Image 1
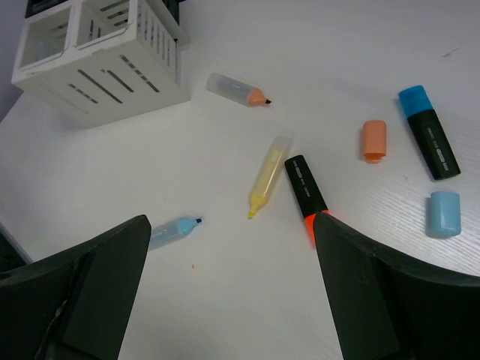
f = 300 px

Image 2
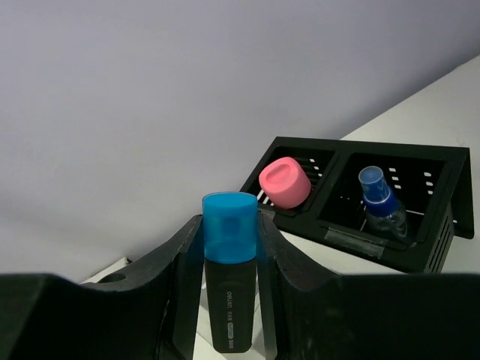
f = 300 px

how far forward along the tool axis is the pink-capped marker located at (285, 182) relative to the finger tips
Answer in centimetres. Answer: 9.0 centimeters
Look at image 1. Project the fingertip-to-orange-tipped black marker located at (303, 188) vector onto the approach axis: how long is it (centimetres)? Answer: 12.2 centimeters
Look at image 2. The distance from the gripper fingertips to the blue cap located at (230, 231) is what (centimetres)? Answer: 1.5 centimeters
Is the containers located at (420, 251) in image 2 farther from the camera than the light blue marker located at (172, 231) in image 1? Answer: no
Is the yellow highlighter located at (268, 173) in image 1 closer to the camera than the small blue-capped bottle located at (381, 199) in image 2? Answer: no
